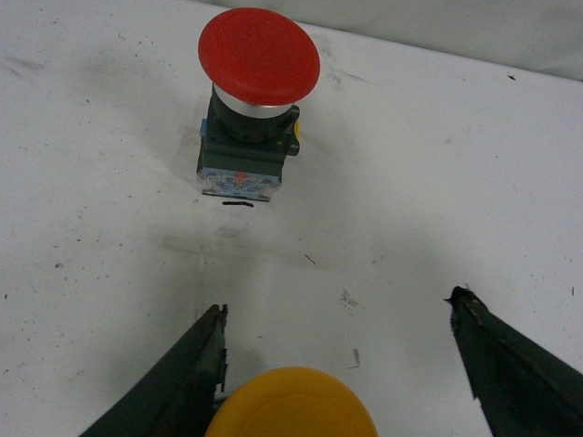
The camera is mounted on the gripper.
Q: Camera-to-red button at (258, 56) range, in cm? Return JSON.
A: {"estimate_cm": 11.4}
Q: Camera-to-point at (200, 321) range, in cm? Return JSON.
A: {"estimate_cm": 8.9}
Q: Camera-to-yellow button at (291, 405) range, in cm? Return JSON.
A: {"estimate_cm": 7.3}
